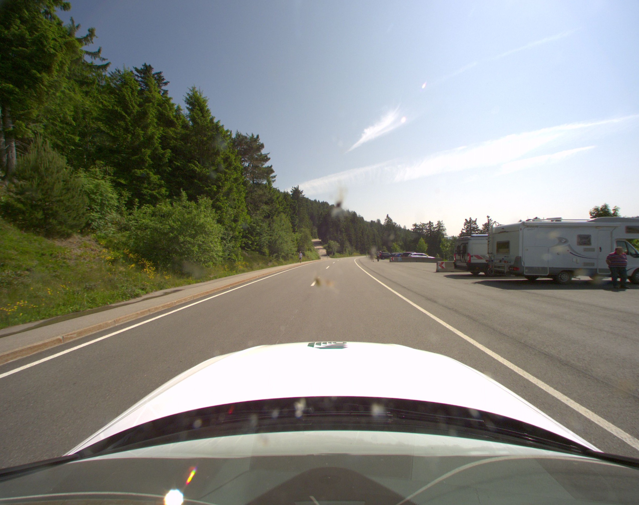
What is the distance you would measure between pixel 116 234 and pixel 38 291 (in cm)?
803

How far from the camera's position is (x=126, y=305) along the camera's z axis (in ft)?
24.0

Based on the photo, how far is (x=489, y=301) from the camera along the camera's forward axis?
7294 millimetres

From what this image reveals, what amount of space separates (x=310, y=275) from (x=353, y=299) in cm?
847

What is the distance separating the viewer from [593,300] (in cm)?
740

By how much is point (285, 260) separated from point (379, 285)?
27493 mm

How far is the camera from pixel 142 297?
908cm

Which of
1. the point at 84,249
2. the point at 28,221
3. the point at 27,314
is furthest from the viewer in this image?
the point at 84,249

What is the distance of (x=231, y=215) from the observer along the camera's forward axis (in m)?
20.9

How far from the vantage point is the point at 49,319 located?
604 centimetres

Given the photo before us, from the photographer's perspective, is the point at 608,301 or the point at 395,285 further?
the point at 395,285

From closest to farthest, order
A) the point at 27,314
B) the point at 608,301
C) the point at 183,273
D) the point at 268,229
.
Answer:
the point at 27,314 < the point at 608,301 < the point at 183,273 < the point at 268,229

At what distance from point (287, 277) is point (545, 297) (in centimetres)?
1214

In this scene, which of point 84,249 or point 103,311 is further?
point 84,249

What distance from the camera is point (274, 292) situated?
934 centimetres

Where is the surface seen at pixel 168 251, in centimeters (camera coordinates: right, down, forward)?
(-963, 5, 1477)

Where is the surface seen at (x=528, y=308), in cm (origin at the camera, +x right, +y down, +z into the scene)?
(550, 152, 644)

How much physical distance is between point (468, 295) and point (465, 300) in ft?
3.47

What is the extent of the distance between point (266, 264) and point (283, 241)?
903cm

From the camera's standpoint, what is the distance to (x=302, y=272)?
1928 centimetres

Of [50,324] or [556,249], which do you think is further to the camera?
[556,249]

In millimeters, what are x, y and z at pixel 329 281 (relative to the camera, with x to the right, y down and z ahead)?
(315, 1580, 12553)

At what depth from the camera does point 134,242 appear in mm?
12528
